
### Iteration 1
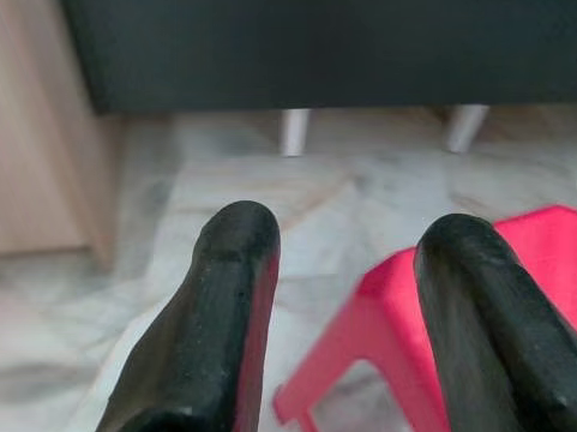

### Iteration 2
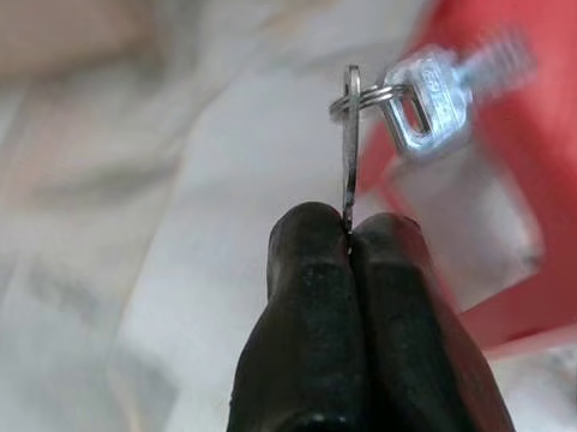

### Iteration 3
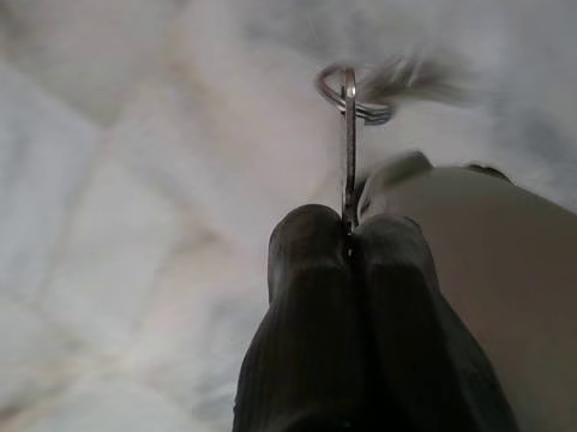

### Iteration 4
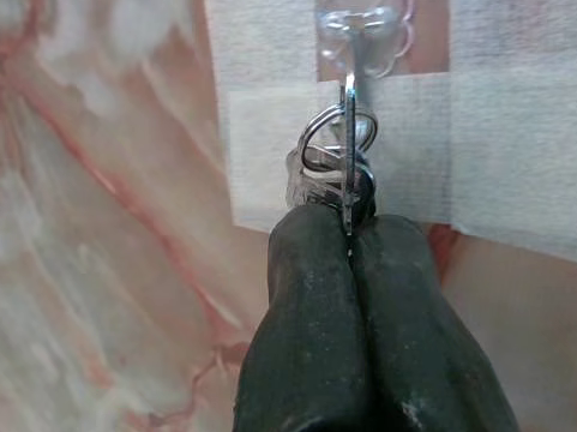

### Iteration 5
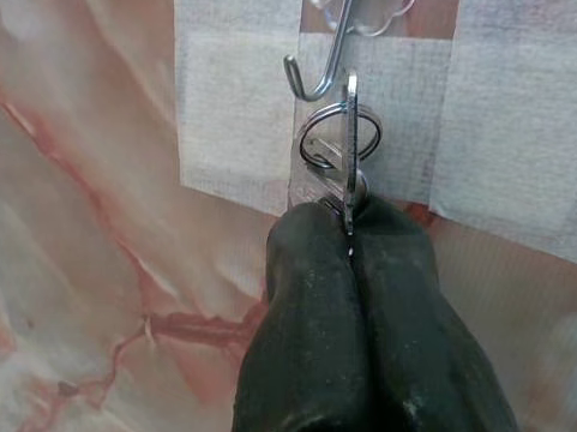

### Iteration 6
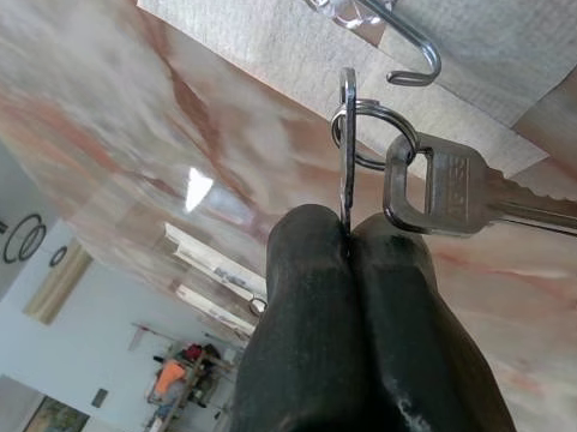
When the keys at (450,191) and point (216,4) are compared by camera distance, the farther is point (216,4).
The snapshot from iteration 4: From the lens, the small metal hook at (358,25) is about 0.11m away.
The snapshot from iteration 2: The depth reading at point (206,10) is 0.83m.
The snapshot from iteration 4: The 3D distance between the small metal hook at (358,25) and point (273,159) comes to 0.04m.
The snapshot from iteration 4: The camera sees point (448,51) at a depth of 0.10m.
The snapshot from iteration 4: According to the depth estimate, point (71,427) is 0.31m from the camera.
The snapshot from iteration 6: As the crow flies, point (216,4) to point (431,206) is 0.08m.
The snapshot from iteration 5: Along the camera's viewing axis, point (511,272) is 0.10m out.
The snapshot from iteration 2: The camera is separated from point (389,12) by 0.80m.
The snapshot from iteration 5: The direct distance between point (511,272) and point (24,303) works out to 0.19m.
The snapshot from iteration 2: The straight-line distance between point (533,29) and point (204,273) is 0.55m.
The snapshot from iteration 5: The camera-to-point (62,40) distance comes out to 0.14m.
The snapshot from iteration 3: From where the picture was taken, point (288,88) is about 0.60m away.
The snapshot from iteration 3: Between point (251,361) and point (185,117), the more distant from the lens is point (185,117).
